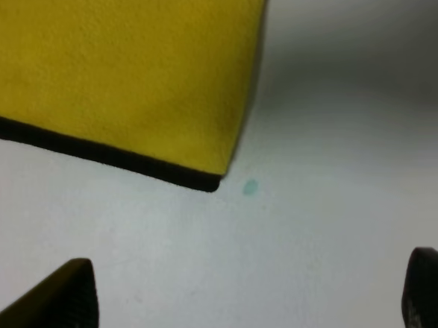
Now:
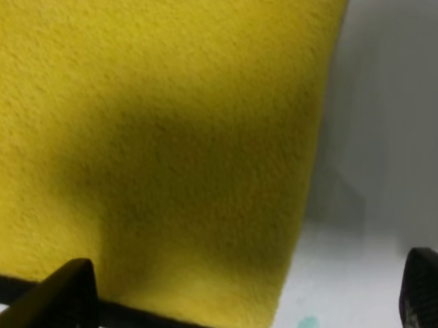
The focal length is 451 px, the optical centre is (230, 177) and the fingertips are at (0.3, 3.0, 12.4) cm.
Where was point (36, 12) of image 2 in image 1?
out of view
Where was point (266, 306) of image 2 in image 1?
[220, 155]
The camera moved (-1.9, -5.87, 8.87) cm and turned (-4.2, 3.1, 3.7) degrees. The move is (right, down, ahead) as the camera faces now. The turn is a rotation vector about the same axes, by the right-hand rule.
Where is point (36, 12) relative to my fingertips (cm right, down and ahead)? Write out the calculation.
In image 1: out of view, so can't triangulate
Estimated depth ≈ 12.3 cm
Right of the camera = (x - centre x) · depth / focal length = (36 - 230) · 12.3 / 451 = -5.3 cm
Down from the camera = (y - centre y) · depth / focal length = (12 - 177) · 12.3 / 451 = -4.5 cm
From the fingertips = (right, down, depth) - fingertips = (-5.3, -4.5, 12.3) - (0.3, 3.0, 12.4) = (-5.6, -7.5, -0.1) cm
Would the fingertips close on that exact spot? no
